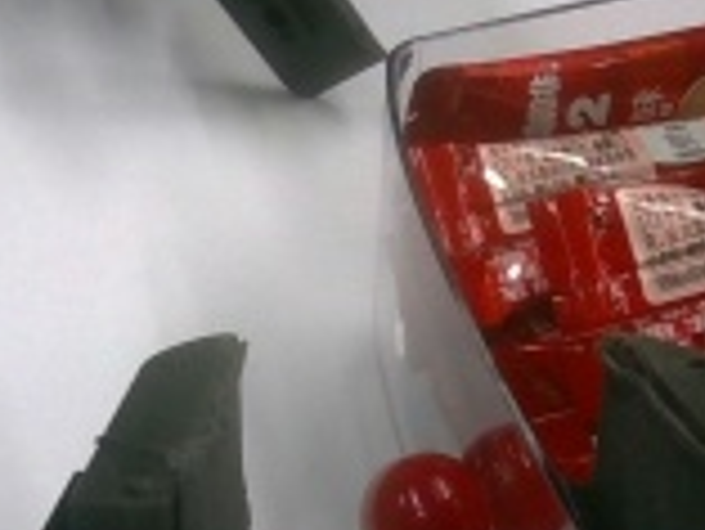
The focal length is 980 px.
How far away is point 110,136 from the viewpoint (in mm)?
220

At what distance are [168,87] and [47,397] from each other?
9.2 cm

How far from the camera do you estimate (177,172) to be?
8.57 inches

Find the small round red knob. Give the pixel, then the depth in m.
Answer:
(424, 523), 0.125 m

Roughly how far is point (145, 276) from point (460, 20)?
0.14 m

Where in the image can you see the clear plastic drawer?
(437, 258)

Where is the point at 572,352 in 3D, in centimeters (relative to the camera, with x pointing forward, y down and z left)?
(12.4, 1.1, -2.8)

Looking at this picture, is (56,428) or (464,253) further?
(56,428)

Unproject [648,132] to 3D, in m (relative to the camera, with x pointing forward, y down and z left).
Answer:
(0.154, -0.020, -0.046)

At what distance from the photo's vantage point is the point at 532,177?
0.15m

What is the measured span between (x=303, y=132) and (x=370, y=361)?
68 millimetres

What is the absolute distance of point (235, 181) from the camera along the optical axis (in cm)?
21.9

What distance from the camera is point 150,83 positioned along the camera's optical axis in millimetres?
236

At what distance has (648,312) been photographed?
0.448 feet

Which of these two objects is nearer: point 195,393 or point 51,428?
point 195,393

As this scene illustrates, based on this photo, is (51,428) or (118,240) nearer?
(51,428)

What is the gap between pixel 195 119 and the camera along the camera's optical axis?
231 mm

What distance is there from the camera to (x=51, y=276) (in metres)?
0.19

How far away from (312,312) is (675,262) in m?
0.08
